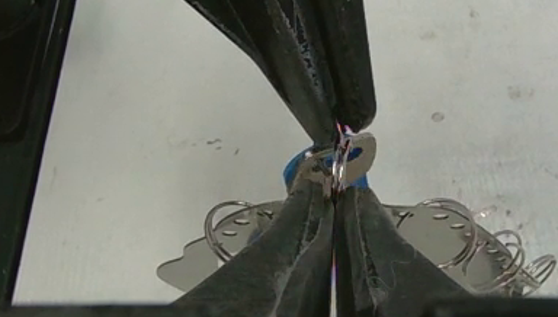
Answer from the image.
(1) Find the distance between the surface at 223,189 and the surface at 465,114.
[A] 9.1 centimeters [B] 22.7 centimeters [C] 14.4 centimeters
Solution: C
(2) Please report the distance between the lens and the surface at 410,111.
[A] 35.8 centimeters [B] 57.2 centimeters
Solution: A
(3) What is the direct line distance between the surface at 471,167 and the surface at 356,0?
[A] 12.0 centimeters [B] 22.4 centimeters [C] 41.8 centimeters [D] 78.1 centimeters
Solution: B
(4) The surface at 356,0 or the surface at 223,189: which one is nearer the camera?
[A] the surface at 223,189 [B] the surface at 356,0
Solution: B
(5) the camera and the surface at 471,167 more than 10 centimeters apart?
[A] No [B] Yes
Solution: B
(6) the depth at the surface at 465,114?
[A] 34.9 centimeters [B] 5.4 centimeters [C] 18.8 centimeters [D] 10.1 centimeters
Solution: A
